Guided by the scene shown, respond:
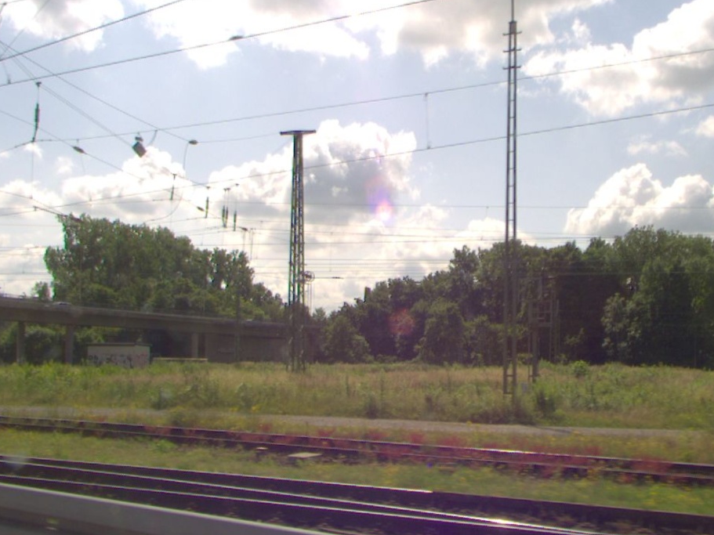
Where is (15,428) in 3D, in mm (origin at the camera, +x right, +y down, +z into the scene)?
(-8479, 3859, 19428)

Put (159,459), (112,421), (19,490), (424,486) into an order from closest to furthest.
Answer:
(19,490)
(424,486)
(159,459)
(112,421)

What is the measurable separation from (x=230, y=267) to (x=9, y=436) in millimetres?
19891

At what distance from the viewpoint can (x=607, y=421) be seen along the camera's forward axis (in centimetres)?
2094

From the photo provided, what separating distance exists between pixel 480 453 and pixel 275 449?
164 inches

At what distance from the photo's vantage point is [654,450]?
14080 mm

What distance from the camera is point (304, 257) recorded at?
1746 inches

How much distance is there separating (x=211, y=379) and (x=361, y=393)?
5476mm

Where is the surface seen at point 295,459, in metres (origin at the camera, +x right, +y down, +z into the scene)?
(-1.06, 3.20, 13.19)

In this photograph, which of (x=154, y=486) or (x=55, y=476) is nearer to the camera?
(x=154, y=486)

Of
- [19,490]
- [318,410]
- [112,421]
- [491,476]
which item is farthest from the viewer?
[318,410]

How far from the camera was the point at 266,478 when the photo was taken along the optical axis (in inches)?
404

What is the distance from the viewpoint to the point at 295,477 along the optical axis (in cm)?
1100

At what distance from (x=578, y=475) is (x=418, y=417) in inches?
451

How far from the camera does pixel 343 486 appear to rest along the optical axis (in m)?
9.65

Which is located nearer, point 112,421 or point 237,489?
point 237,489

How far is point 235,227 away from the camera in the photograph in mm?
35344

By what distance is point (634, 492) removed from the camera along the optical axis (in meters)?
9.74

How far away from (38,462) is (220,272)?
22908 mm

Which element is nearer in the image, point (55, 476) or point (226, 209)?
point (55, 476)

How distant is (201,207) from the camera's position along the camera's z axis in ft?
107

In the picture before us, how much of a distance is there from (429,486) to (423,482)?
0.20 m

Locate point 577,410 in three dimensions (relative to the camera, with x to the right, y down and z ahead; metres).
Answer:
(6.68, 4.17, 22.68)
